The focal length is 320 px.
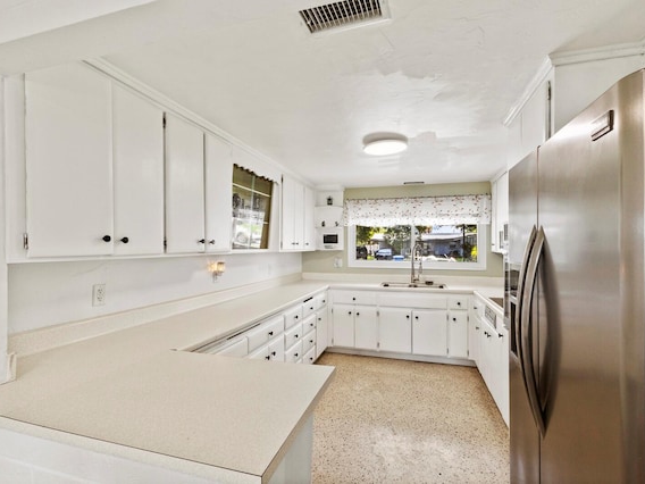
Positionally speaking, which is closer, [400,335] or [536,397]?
[536,397]

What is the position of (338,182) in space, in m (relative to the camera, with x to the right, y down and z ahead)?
(0.22, -0.80, 4.30)

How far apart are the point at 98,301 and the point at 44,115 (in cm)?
98

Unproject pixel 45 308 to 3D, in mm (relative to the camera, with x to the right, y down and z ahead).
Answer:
(-1299, 312, 1510)

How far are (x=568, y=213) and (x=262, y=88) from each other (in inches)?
60.2

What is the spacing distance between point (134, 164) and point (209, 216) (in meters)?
0.64

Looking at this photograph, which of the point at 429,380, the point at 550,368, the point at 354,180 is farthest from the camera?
the point at 354,180

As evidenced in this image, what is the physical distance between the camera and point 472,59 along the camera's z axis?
4.83 feet

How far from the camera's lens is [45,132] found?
1207mm

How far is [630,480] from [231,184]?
2.46 m

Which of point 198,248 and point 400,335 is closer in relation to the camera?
point 198,248

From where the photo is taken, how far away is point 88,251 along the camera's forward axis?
4.51ft

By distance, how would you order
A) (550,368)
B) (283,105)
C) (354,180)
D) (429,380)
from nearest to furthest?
1. (550,368)
2. (283,105)
3. (429,380)
4. (354,180)

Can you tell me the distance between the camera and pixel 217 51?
4.65 ft

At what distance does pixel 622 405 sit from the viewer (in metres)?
0.66

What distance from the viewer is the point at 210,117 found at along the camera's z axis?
2.15m

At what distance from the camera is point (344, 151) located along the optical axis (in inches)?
114

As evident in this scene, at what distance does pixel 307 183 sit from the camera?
167 inches

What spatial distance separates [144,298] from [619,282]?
2.25 meters

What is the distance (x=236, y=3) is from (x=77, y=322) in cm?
165

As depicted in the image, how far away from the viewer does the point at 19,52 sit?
0.98 metres

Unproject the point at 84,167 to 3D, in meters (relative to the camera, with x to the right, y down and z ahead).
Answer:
(-1.01, -0.32, 1.36)

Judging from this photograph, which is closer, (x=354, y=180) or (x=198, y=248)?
(x=198, y=248)
